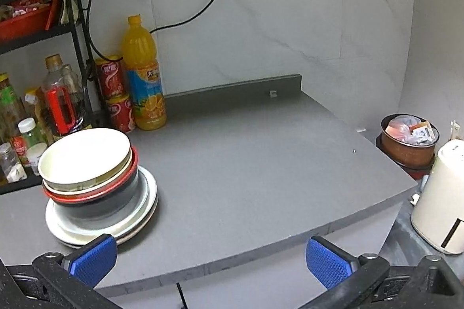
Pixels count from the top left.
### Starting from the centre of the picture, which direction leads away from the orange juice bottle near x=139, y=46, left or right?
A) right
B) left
A)

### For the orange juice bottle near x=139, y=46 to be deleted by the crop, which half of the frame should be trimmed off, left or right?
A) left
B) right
A)

